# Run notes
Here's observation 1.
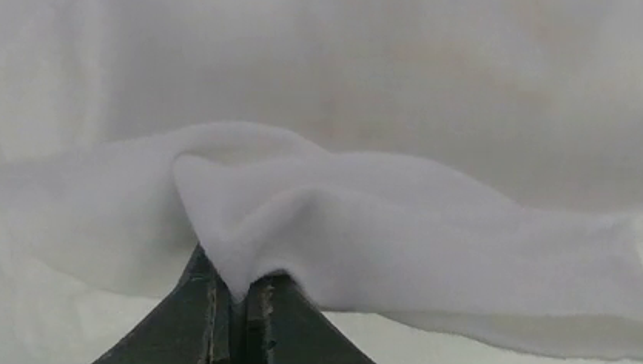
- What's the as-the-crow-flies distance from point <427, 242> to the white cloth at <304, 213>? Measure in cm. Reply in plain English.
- The distance is about 4.0 cm.
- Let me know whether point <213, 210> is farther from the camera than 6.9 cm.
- yes
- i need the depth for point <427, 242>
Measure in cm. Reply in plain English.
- Approximately 17.4 cm.
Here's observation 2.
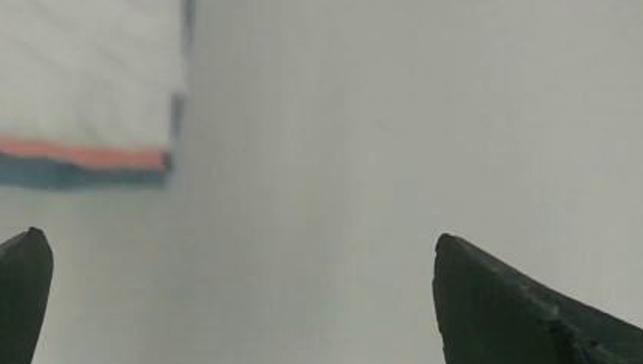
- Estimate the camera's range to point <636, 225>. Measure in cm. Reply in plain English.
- Somewhere near 54.0 cm.
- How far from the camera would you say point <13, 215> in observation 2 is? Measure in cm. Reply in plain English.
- Estimated at 37.2 cm.
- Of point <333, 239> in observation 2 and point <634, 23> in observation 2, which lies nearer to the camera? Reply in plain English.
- It's point <333, 239> in observation 2.
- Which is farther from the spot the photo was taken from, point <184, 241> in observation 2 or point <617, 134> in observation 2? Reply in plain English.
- The more distant is point <617, 134> in observation 2.
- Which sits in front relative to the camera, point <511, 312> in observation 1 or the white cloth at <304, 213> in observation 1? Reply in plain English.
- The white cloth at <304, 213> in observation 1, it seems.
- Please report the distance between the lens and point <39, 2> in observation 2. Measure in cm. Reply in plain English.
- 34.7 cm or so.
